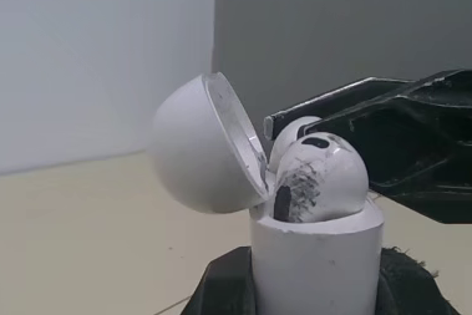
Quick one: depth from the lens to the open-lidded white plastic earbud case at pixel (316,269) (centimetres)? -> Around 6.8 centimetres.
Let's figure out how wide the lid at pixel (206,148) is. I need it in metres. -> About 0.017 metres across.
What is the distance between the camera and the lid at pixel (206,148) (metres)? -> That's 0.068 metres.
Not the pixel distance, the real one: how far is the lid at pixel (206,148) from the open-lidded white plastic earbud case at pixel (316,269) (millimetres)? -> That's roughly 23 millimetres.
